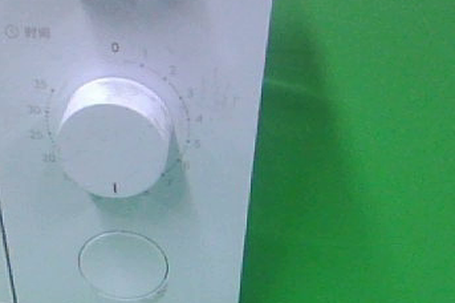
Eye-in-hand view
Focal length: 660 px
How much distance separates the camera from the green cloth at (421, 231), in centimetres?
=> I'd estimate 35.0 cm.
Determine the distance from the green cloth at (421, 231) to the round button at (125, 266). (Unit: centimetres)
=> Around 17.6 cm, point to point.
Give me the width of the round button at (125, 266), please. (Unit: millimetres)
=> Probably around 34 mm.
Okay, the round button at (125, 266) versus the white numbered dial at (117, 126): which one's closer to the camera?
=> That would be the white numbered dial.
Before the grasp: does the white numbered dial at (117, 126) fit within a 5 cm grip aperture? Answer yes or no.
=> Yes.
